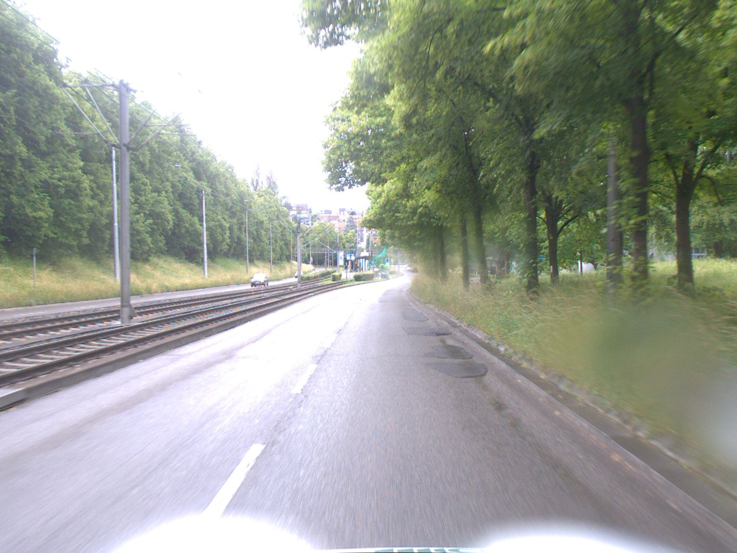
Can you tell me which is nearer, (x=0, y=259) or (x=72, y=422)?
(x=72, y=422)

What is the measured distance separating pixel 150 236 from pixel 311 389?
2397 inches

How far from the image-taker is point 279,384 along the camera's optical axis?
10.5 m

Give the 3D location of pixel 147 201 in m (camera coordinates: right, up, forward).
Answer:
(-20.60, 6.72, 70.21)

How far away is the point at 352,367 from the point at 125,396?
3992 millimetres

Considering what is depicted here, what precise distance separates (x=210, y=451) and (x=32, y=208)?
4384cm

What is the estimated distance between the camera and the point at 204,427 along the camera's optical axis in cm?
754

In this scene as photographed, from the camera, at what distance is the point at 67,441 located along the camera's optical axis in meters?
6.98

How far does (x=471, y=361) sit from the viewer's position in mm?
13560

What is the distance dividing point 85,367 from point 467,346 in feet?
25.9

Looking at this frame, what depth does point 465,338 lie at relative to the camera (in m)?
17.7

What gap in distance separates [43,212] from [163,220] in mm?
25752

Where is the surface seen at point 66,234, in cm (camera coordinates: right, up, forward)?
(-1979, 263, 4955)

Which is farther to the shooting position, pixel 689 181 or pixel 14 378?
pixel 689 181

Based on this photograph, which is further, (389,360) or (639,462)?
(389,360)

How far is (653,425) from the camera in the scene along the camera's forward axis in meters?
6.51

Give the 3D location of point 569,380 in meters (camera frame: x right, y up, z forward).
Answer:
(2.62, -1.29, 9.63)

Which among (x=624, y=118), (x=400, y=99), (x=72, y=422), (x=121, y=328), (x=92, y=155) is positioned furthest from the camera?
(x=92, y=155)

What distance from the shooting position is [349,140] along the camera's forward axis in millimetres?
24194

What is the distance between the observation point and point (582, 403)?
825 cm

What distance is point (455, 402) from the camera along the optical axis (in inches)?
355

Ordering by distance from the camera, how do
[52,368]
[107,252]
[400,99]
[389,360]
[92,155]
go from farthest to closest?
[107,252] → [92,155] → [400,99] → [389,360] → [52,368]

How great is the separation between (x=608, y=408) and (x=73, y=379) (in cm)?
702
